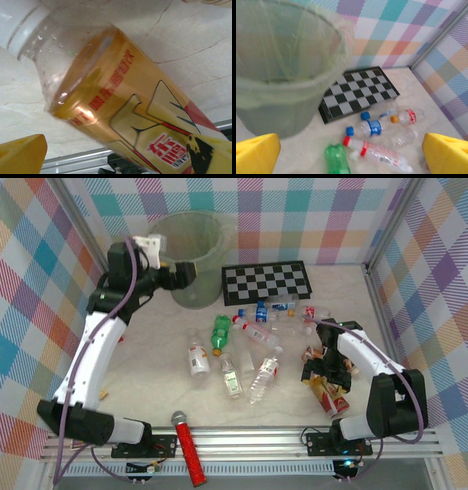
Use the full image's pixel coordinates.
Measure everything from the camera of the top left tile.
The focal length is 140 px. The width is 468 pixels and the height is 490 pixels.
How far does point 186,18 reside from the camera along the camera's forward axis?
0.101 m

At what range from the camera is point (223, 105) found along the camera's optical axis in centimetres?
16.4

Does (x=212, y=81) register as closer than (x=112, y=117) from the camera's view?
No

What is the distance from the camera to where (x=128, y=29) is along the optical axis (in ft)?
0.342

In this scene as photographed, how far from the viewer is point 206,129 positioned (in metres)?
0.100

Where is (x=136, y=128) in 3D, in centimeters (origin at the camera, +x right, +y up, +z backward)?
(1.2, -2.2, -7.5)

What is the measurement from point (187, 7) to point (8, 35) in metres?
0.129

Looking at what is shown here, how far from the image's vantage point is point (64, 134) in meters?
0.185

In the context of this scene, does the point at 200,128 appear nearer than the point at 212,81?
Yes

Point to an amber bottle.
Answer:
(119, 94)

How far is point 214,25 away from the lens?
10.5 centimetres

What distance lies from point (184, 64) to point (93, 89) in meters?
0.095

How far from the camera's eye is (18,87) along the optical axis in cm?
13.4

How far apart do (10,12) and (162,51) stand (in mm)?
113

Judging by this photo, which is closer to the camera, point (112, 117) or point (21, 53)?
point (112, 117)

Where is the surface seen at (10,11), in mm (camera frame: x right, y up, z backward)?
(-68, 50, -94)

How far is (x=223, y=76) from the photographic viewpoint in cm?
13.6

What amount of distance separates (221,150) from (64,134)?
0.552 ft
